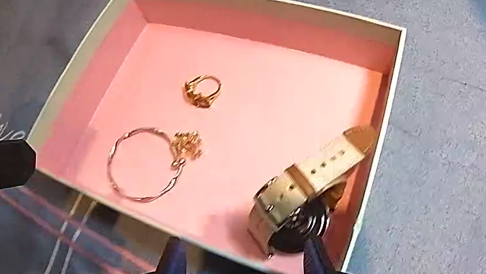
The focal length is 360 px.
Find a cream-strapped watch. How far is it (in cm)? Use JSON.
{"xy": [323, 174], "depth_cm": 15.3}
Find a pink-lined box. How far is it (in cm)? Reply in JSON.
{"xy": [303, 74], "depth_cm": 23.7}
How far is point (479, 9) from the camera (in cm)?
22.8
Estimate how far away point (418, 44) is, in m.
0.229
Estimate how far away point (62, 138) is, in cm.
22.8
